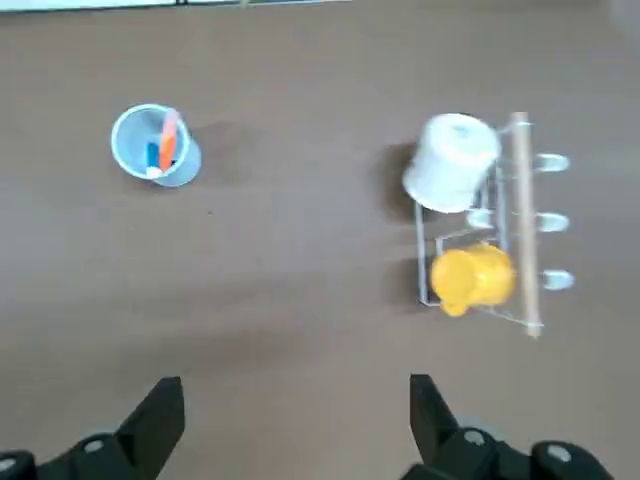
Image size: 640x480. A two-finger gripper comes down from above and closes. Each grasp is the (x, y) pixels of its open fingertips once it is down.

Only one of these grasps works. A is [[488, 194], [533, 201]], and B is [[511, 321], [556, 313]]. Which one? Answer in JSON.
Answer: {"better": "A", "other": "off_balance"}

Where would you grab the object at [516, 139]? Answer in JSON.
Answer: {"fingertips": [[490, 221], [534, 222]]}

